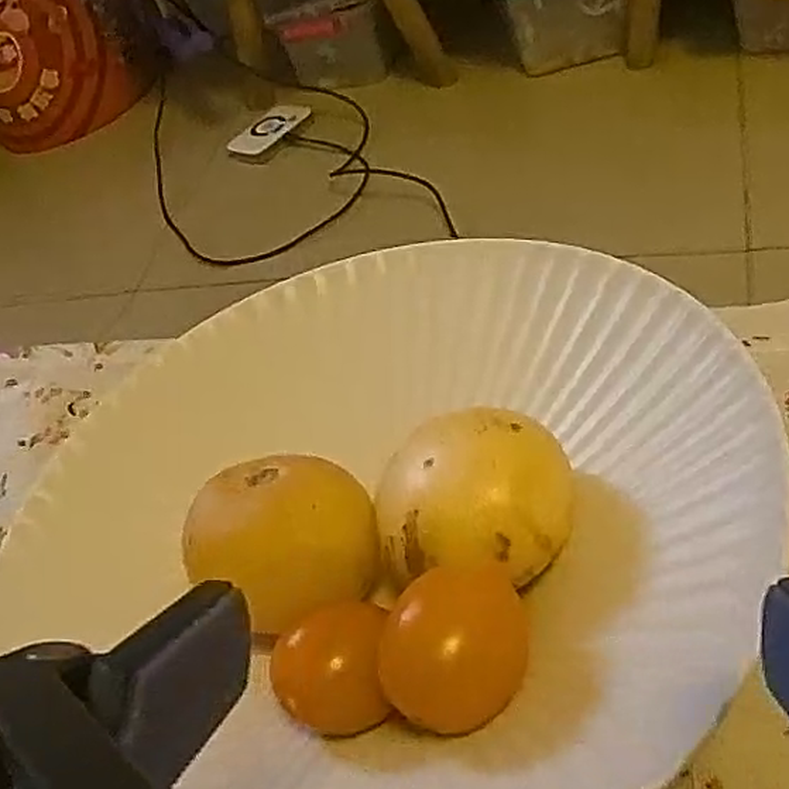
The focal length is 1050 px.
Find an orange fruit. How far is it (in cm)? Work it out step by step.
Location: (455, 645)
Opposite edges: (453, 568), (453, 734)
Span in the image = 734 − 568 = 166 px
True span ≈ 3.7 cm
Depth = focal length × true span / span in the image = 1050 × 3.7 / 166 = 23.4 cm
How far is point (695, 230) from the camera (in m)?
0.88
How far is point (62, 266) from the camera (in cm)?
105.3
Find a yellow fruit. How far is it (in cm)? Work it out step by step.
Location: (282, 525)
Opposite edges: (191, 578), (369, 500)
Span in the image = √((369 − 191)² + (578 − 500)²) = 194 px
True span ≈ 4.8 cm
Depth = focal length × true span / span in the image = 1050 × 4.8 / 194 = 26.0 cm
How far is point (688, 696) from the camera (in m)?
0.19
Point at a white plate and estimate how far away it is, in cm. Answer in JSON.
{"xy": [338, 359], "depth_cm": 31.1}
